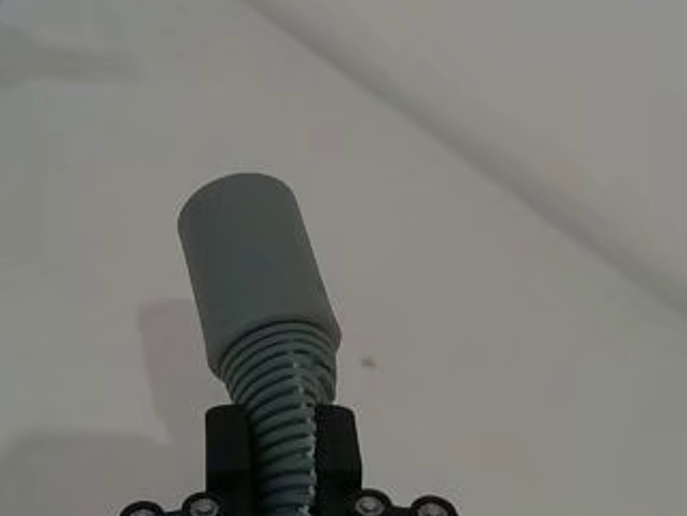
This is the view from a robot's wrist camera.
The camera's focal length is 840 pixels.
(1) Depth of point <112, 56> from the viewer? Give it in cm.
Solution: 46.4 centimeters
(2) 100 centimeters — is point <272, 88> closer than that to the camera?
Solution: yes
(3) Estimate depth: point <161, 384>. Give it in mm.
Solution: 310 millimeters
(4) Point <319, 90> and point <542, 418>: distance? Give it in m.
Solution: 0.248 meters
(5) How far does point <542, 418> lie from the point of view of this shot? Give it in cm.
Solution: 36.5 centimeters
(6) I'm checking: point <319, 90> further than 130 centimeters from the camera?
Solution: no
